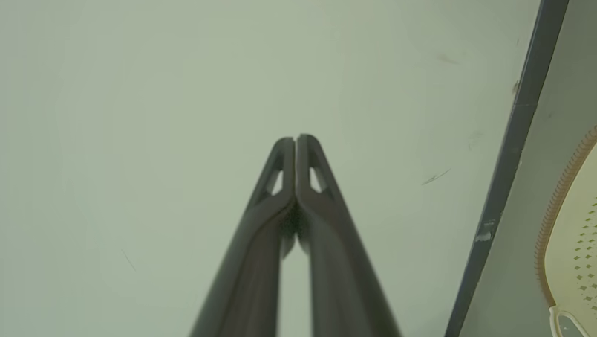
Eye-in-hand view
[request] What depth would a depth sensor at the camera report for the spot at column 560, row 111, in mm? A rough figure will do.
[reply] 550
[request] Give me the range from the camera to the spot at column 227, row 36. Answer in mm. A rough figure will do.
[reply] 483
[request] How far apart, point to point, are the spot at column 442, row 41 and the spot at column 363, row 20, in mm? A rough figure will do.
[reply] 136
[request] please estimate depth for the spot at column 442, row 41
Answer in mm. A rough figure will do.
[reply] 558
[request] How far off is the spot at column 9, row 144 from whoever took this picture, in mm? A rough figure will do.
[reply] 489
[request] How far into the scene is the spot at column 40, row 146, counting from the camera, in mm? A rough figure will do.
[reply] 500
